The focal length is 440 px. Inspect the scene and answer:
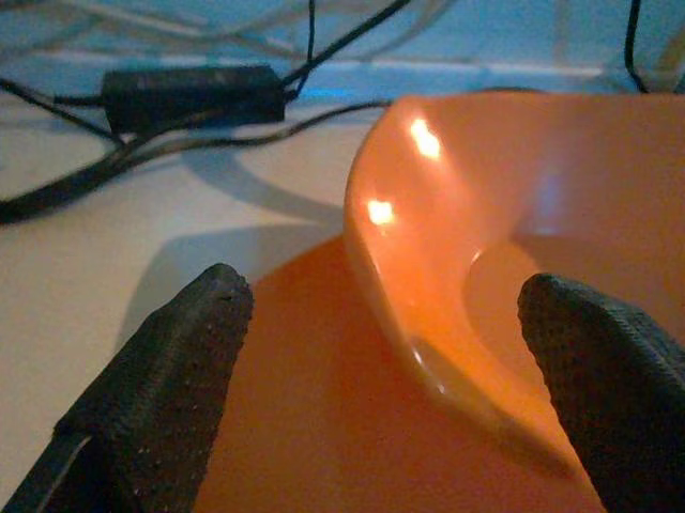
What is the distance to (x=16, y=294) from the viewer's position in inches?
7.74

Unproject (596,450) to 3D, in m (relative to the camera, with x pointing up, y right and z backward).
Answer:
(-0.033, 0.044, -0.074)

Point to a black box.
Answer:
[193, 96]

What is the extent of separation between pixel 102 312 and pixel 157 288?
26 mm

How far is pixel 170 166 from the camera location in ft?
0.973

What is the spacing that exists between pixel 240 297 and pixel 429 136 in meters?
0.138

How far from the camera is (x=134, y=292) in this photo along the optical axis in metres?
0.203

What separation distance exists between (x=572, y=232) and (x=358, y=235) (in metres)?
0.135

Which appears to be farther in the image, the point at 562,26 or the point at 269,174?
the point at 562,26

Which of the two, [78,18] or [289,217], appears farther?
[78,18]

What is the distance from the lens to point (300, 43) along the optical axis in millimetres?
373

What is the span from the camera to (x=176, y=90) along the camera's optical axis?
32.4 cm

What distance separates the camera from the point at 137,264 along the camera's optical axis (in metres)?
0.219

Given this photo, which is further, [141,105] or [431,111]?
[141,105]

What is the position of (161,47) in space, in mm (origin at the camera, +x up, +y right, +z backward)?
(179, -152, -357)

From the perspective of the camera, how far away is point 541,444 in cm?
9.8

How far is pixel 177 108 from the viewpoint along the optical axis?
330 mm

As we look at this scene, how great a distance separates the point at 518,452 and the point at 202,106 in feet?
1.070
